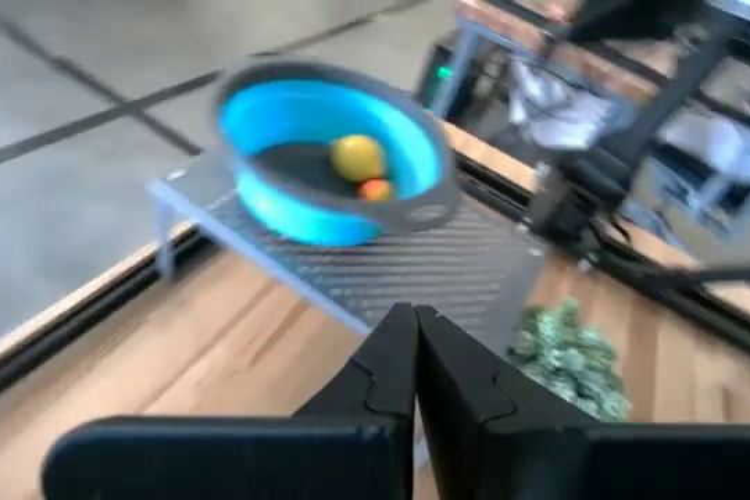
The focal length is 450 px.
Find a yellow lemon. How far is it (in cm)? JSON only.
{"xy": [356, 150], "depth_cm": 41.7}
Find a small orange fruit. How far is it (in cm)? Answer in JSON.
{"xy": [374, 189], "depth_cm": 40.6}
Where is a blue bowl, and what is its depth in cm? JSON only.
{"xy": [290, 102], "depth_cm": 42.2}
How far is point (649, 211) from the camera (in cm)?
235.4
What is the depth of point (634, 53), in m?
1.562
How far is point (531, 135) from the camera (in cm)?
232.8
